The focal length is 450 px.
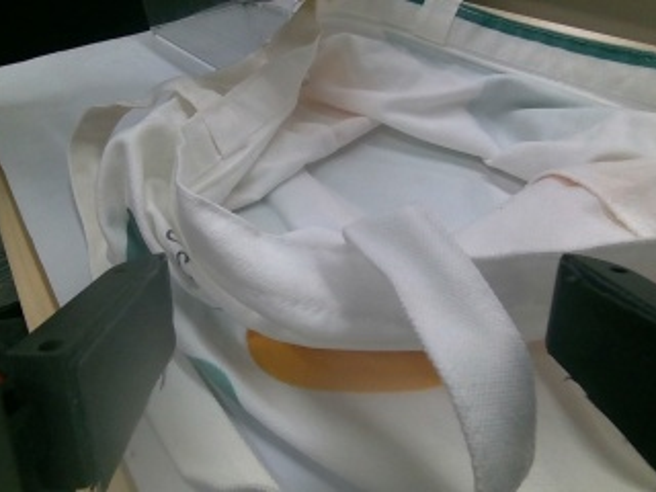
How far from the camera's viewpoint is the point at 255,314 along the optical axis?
0.158 m

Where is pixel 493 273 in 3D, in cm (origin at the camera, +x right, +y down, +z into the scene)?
(4.9, 0.8, 13.4)

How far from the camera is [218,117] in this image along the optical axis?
246mm

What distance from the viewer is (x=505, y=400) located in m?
0.075

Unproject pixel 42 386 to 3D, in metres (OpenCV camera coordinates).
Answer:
(-0.039, 0.019, 0.060)

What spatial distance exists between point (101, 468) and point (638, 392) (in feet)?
0.269

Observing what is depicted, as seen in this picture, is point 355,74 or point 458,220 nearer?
point 458,220

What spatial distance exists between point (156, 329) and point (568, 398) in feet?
0.497

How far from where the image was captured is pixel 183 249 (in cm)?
16.3

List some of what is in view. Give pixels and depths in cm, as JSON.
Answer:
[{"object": "strap", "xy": [460, 339], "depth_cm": 9.2}]

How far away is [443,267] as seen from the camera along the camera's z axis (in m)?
0.105

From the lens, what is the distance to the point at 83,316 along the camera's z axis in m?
0.071

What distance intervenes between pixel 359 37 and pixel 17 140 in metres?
0.276

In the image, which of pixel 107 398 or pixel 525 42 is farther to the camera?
pixel 525 42

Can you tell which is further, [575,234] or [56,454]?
[575,234]

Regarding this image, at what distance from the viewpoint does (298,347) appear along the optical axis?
0.184 m

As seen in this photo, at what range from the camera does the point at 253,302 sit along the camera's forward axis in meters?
0.155
